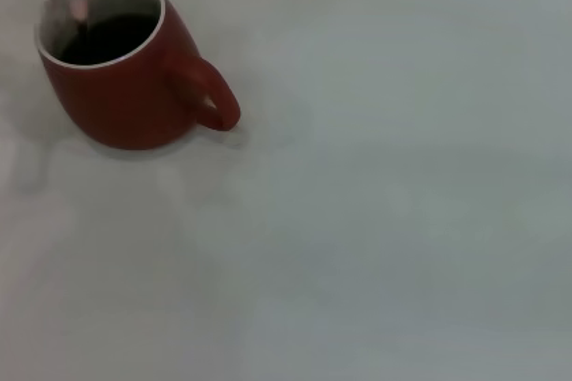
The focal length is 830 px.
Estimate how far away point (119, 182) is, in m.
0.57
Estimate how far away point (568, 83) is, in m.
0.61
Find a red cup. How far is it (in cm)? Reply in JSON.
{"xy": [137, 100], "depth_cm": 54.0}
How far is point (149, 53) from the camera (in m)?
0.52
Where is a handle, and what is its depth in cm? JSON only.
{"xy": [194, 71], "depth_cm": 53.3}
